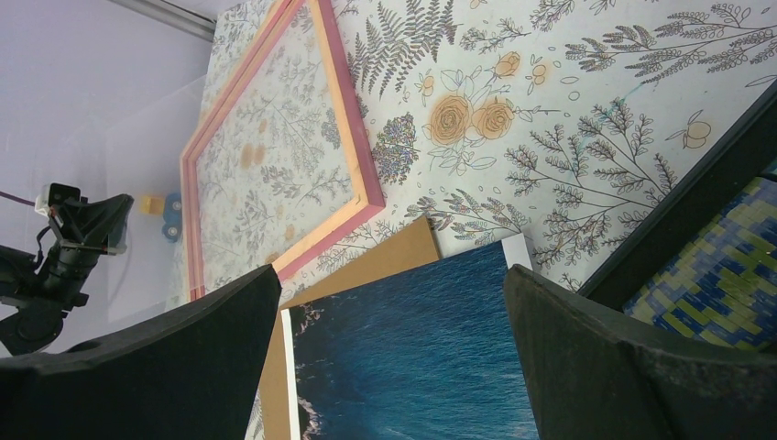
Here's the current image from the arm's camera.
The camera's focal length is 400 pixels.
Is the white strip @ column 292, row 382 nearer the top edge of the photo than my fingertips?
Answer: no
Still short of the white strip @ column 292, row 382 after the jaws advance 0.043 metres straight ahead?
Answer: yes
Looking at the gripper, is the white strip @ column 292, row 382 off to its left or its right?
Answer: left
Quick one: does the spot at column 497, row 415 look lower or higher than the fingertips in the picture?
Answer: lower
